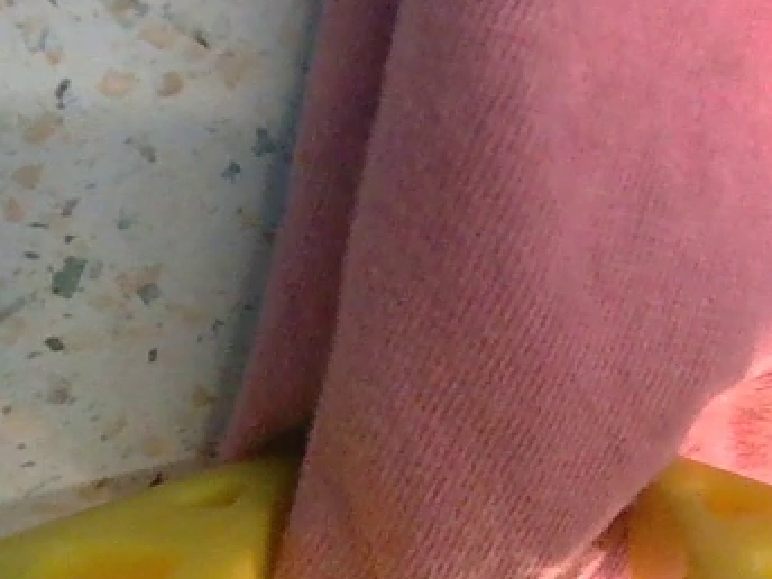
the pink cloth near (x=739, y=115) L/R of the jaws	Right.
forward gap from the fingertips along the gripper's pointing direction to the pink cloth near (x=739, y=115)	0.017 m.
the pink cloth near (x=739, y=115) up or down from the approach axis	Up.
